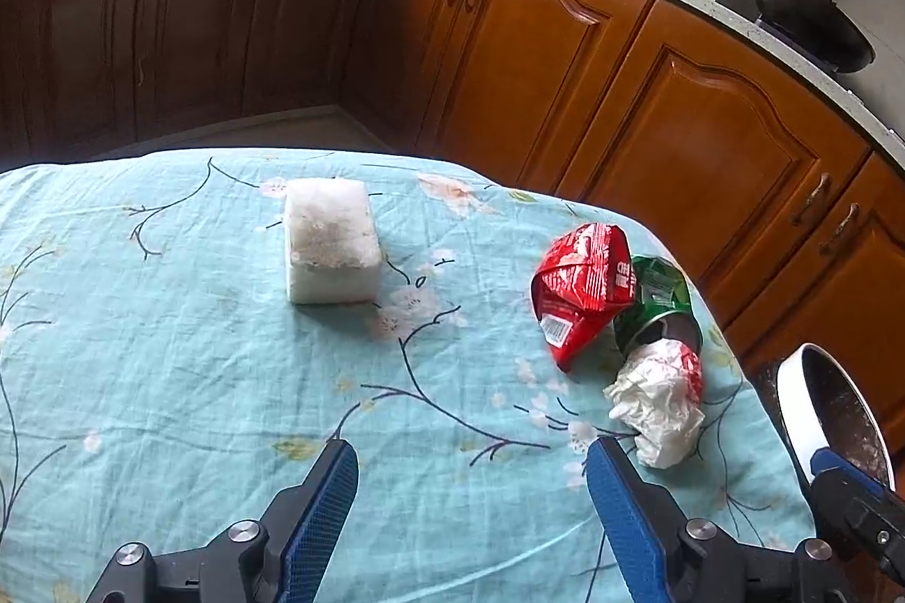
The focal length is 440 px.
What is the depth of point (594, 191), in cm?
82.3
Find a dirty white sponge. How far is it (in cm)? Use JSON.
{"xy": [331, 242], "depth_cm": 22.0}
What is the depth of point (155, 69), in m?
0.761
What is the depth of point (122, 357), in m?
0.169
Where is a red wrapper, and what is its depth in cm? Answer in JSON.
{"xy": [583, 283], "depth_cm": 22.9}
